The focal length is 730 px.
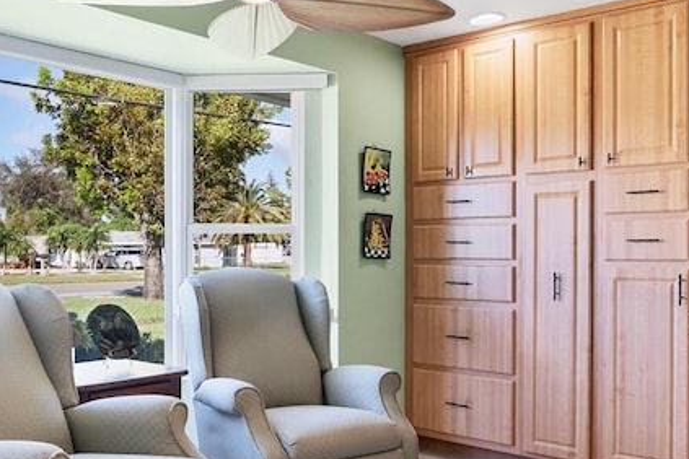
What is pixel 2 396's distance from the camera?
2.16 m

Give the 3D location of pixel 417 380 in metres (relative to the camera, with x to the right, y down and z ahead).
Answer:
(0.42, 0.88, 4.28)

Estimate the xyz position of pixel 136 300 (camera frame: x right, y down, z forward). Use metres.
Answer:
(-1.07, 0.36, 3.64)

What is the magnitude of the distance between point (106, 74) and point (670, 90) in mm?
2642

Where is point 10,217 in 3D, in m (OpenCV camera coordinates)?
(-1.52, -0.06, 3.21)

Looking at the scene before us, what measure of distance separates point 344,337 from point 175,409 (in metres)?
1.74

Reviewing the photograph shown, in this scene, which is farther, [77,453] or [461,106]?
[461,106]

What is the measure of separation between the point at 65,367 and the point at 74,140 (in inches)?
54.1

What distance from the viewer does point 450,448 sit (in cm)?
421

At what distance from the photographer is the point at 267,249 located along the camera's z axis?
403 centimetres

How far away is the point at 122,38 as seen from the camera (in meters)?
3.24

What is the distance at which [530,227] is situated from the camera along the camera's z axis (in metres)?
3.91

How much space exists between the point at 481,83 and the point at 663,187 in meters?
1.13

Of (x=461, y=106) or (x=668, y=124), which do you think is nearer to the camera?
(x=668, y=124)

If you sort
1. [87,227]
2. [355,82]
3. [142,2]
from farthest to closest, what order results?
[355,82] → [87,227] → [142,2]

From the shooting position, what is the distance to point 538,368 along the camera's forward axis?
3.84 m

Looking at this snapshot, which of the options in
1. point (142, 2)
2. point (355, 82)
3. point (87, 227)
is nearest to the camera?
point (142, 2)

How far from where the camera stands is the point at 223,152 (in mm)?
3939

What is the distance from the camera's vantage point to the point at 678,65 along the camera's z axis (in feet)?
11.4

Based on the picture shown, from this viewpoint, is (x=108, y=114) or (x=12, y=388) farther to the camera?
(x=108, y=114)

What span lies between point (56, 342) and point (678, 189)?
2.76 m

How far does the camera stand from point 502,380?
396 cm

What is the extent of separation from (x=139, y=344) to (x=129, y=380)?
0.59 metres
